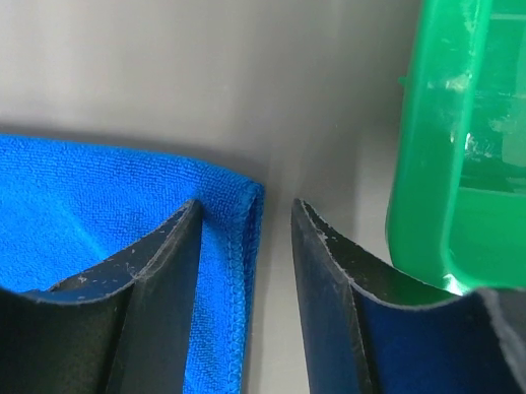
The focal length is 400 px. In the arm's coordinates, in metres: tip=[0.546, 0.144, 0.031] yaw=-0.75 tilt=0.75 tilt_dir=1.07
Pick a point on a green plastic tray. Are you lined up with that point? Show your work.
Green plastic tray: pixel (484, 208)
Where the gripper would land if lowered straight down: (247, 206)
Offset right in the image ≈ 0.077 m
Offset up in the image ≈ 0.008 m
Image right, in the arm's axes = (cos(yaw), sin(yaw)) = (cos(-0.75), sin(-0.75)) = (0.732, -0.682)
Image up, in the arm's axes = (-sin(yaw), cos(yaw)) = (0.682, 0.732)
Move = offset right · image right + offset up · image up = 0.077 · (0.732, -0.682) + 0.008 · (0.682, 0.732) = (0.062, -0.047) m
Target = tip + move = (0.546, 0.144) + (0.062, -0.047) = (0.608, 0.097) m
Distance to move = √(0.062² + (-0.047)²) = 0.078 m
Lined up (within 0.02 m)? 0.078 ≥ 0.02, so no
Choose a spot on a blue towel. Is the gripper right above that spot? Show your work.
Blue towel: pixel (28, 211)
Where the gripper would land if lowered straight down: (247, 206)
Offset right in the image ≈ -0.098 m
Offset up in the image ≈ -0.011 m
Image right, in the arm's axes = (cos(yaw), sin(yaw)) = (cos(-0.75), sin(-0.75)) = (0.732, -0.682)
Image up, in the arm's axes = (-sin(yaw), cos(yaw)) = (0.682, 0.732)
Move = offset right · image right + offset up · image up = -0.098 · (0.732, -0.682) + (-0.011) · (0.682, 0.732) = (-0.079, 0.059) m
Target = tip + move = (0.546, 0.144) + (-0.079, 0.059) = (0.467, 0.203) m
Distance to move = √((-0.079)² + 0.059²) = 0.099 m
Lined up (within 0.02 m)? 0.099 ≥ 0.02, so no
